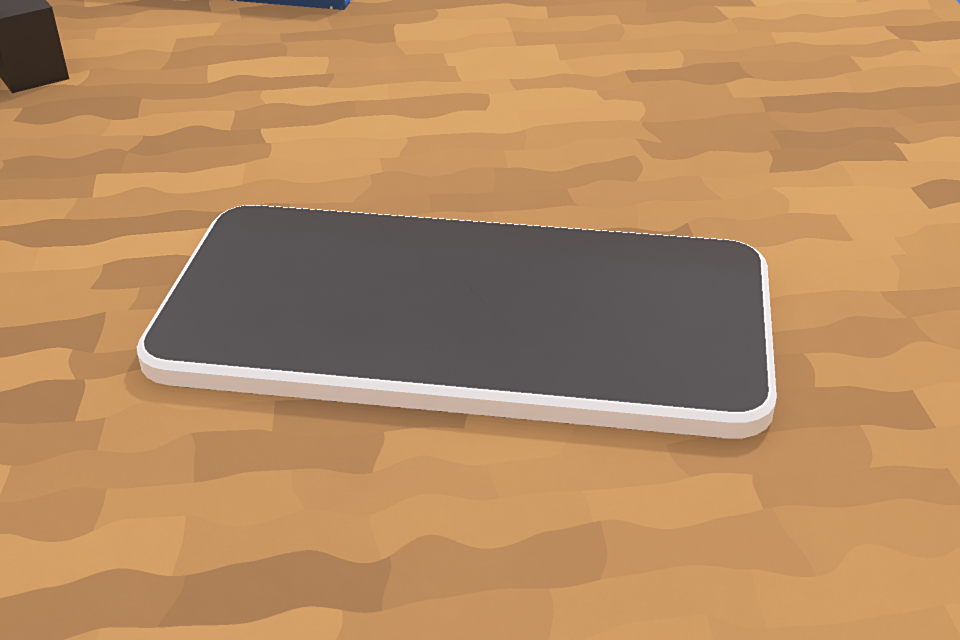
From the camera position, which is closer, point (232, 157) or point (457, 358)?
point (457, 358)

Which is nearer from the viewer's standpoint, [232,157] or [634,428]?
[634,428]

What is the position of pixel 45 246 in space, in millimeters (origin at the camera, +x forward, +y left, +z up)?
(349, 129, 22)

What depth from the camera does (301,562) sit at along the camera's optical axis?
250mm

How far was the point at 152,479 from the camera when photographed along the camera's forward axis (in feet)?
0.888

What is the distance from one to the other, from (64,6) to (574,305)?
0.301 m

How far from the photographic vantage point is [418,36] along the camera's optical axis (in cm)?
46.6

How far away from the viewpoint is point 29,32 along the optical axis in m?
0.422

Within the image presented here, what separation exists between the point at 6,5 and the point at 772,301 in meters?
0.291

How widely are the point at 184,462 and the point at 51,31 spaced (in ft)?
0.727

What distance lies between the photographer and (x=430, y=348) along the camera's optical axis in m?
0.295

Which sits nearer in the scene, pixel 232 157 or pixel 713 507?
pixel 713 507

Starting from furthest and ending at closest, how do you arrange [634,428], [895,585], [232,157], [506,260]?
[232,157], [506,260], [634,428], [895,585]

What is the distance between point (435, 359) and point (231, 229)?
86 mm

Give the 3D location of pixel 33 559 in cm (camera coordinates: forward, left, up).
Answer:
(25.2, 9.6, -5.1)

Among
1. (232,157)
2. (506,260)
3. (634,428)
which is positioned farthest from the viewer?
(232,157)

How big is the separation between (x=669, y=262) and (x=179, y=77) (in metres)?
0.214

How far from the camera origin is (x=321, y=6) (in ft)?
1.604

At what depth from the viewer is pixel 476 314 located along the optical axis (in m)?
0.306

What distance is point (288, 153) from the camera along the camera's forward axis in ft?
1.285

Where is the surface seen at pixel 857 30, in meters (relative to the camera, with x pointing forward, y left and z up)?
(0.466, -0.149, 0.115)

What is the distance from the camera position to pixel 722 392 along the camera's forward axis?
0.919 feet
